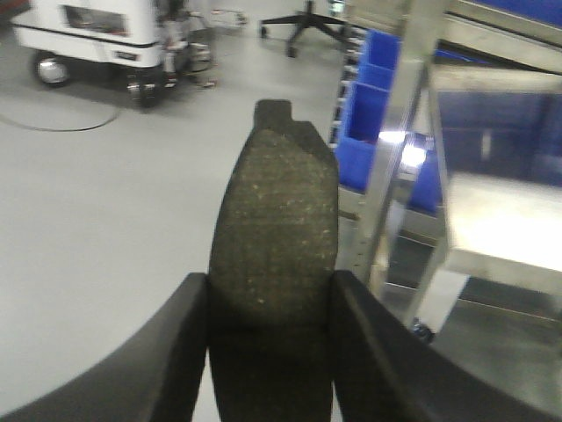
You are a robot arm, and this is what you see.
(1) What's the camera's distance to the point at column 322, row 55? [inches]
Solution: The camera is 108.9 inches from the point at column 322, row 55.
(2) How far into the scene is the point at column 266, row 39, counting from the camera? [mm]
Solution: Maybe 2905 millimetres.
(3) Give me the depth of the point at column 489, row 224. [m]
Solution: 0.503 metres, roughly.
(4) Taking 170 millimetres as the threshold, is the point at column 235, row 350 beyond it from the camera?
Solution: No.
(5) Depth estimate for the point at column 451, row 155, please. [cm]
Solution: Approximately 60.7 centimetres.
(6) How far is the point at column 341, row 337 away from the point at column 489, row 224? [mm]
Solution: My estimate is 465 millimetres.
